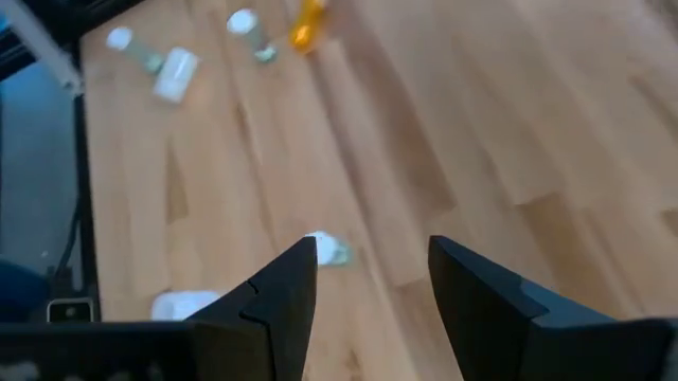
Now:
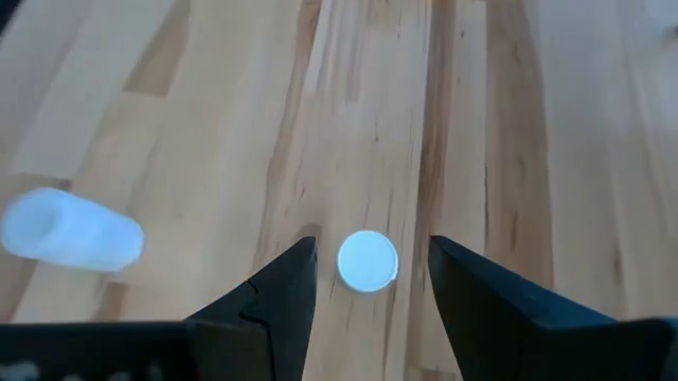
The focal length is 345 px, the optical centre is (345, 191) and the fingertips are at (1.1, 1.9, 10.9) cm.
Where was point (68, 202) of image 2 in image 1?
[175, 295]
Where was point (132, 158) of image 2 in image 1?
[192, 258]
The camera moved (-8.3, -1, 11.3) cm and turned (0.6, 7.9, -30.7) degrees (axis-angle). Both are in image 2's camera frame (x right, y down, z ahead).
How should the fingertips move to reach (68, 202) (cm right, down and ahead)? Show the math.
In image 1: (175, 295)
Lens distortion: small
With the camera's turn undone = (175, 295) rotated by (-0.6, -7.9, 30.7) degrees = (78, 184)
Disparity in y = 184 - 202 = -18 px
Pixels from centre = 184 - 191 = -7 px
Depth = (focal length * move down - pixels from centre * move ahead) / disparity = (345 * (-1) - (-7) * 11.3) / (-18) = (-345 - (-79.1)) / (-18) = -265.9 / (-18) = 14.8 cm
Right of the camera ~ -12.1 cm
Down from the camera ~ 0.5 cm
From the fingertips = (right, down, depth) - fingertips = (-12.1, 0.5, 14.8) - (1.1, 1.9, 10.9) = (-13.2, -1.4, 3.9) cm
Between the fingers? no
